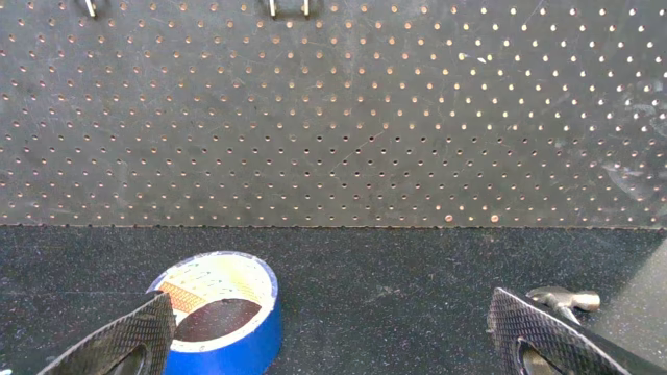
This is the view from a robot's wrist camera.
If the hammer at pixel (563, 298) slid into the tape at pixel (221, 314), which way would the tape at pixel (221, 314) get knocked from the camera's view, right or left?

left

If this photo were rotated a quarter turn counterclockwise, would the tape at pixel (221, 314) end up above or below the hammer at pixel (563, 298)?

below

